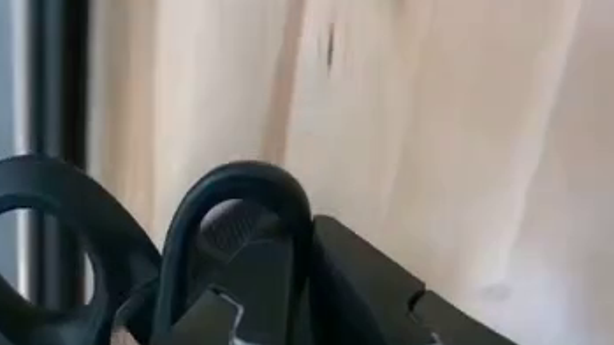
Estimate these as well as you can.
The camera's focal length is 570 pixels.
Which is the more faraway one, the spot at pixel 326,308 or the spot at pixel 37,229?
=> spot at pixel 37,229
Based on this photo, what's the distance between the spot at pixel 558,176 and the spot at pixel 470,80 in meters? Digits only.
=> 0.043
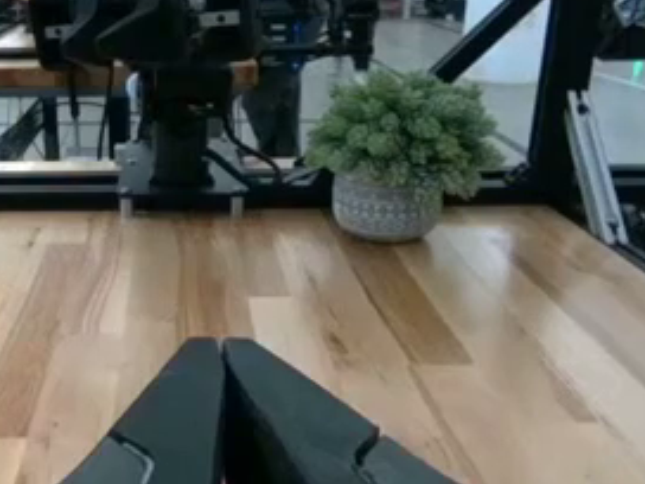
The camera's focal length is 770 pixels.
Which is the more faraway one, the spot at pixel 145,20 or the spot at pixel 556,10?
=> spot at pixel 556,10
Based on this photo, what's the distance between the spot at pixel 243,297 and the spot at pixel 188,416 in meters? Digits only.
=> 0.507
